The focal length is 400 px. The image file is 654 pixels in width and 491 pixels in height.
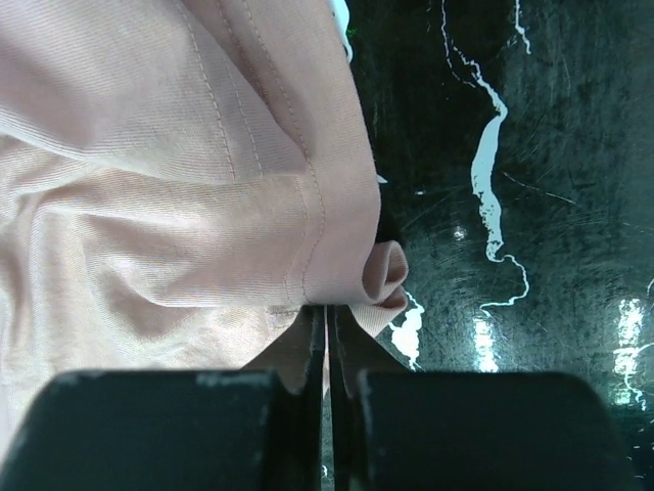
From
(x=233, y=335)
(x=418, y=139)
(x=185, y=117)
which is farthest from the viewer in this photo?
(x=233, y=335)

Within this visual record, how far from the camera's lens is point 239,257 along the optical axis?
135 millimetres

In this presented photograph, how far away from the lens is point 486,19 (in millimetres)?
96

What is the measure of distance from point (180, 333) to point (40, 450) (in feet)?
0.457

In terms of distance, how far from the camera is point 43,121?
0.096 meters

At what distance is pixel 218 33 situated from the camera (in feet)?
0.325

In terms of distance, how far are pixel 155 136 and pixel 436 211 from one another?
8.3 centimetres

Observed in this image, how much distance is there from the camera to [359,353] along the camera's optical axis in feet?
0.293

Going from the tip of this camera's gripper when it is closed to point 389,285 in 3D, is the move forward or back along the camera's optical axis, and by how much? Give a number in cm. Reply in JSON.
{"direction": "back", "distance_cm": 1.8}

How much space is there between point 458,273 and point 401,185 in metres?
0.039

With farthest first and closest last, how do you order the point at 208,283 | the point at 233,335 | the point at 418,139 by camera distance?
the point at 233,335
the point at 208,283
the point at 418,139

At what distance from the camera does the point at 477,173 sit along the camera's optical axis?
0.385 ft

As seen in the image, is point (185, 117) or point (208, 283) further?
point (208, 283)

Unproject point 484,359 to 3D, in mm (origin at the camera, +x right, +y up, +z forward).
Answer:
(62, -44, 160)

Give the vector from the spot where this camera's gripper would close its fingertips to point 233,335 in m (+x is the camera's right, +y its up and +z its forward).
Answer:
(-0.038, -0.016, 0.016)

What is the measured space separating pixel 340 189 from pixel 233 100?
4.2cm

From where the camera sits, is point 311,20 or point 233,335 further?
point 233,335

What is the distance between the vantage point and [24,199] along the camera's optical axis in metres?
0.139

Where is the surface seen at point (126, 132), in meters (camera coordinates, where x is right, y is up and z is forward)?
(-0.047, 0.027, 0.092)

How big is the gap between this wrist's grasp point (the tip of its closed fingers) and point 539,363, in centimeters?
8.8

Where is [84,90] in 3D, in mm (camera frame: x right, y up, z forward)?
(-60, 39, 97)

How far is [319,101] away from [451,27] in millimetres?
38

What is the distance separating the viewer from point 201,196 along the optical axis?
129 mm

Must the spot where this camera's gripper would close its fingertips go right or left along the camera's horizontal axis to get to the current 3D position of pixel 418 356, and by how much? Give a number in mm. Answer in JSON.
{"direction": "right", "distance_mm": 38}

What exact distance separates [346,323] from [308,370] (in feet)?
0.110

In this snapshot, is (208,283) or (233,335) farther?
(233,335)

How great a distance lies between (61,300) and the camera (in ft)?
0.543
